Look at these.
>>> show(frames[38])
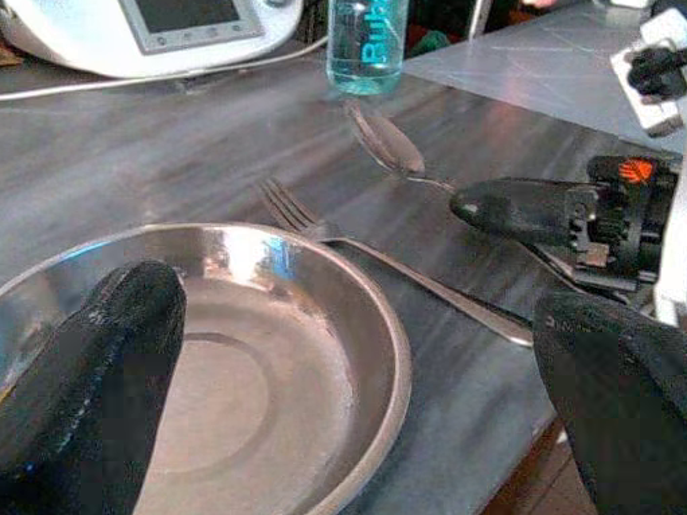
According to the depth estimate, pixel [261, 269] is 25 centimetres from the camera.
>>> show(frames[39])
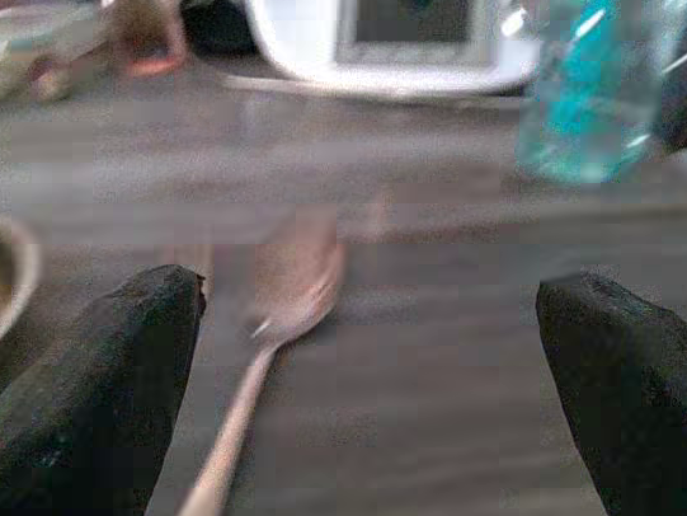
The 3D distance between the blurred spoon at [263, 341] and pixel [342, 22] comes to 30 centimetres.
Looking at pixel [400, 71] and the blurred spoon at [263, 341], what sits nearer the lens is the blurred spoon at [263, 341].
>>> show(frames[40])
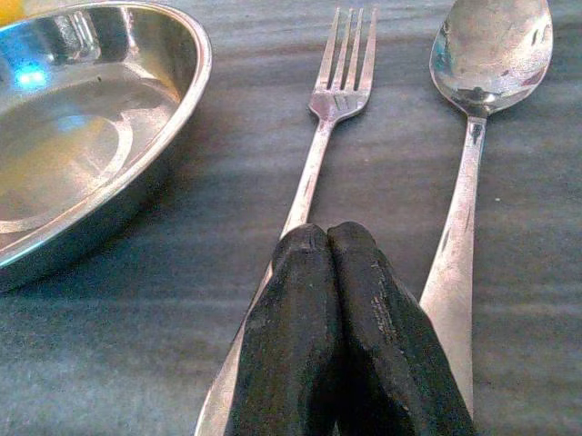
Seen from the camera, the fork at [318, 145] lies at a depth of 13 centimetres.
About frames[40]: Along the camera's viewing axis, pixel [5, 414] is 10 centimetres out.
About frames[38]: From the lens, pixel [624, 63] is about 22 centimetres away.
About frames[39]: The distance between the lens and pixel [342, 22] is 40 centimetres.
